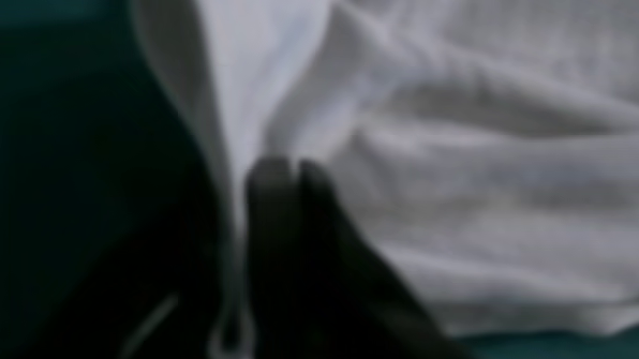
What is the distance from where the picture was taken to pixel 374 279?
3.19 inches

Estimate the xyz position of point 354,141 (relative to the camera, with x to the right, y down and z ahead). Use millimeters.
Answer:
(7, -8, 131)

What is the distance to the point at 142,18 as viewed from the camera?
10.6 cm

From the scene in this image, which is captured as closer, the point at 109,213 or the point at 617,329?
the point at 109,213

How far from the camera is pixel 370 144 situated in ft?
0.433

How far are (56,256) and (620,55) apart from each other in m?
0.149

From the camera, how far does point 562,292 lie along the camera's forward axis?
6.27 inches

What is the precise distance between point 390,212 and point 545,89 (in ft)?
0.165

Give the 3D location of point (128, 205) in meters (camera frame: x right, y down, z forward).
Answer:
(-0.037, 0.005, 0.109)

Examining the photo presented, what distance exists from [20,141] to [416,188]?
0.085m

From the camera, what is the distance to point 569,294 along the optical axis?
160 mm

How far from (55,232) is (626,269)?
151mm

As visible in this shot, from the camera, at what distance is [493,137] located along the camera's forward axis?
0.487ft

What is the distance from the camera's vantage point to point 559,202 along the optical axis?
159 mm

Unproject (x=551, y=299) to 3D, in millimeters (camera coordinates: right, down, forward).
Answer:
(61, 32, 158)

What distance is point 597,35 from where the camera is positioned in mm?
162

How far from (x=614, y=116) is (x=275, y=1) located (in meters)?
0.099

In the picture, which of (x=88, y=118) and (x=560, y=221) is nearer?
(x=88, y=118)

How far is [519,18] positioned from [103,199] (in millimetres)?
106

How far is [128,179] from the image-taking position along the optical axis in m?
0.109
